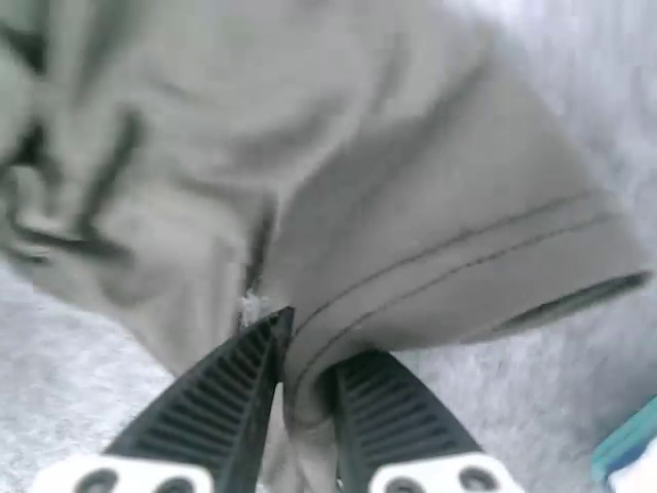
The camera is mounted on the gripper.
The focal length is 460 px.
camera depth of the spot at x=322, y=165 - 15.1 cm
camera depth of the spot at x=151, y=443 - 8.0 cm
camera depth of the spot at x=38, y=141 - 15.2 cm
camera depth of the spot at x=20, y=314 - 18.1 cm
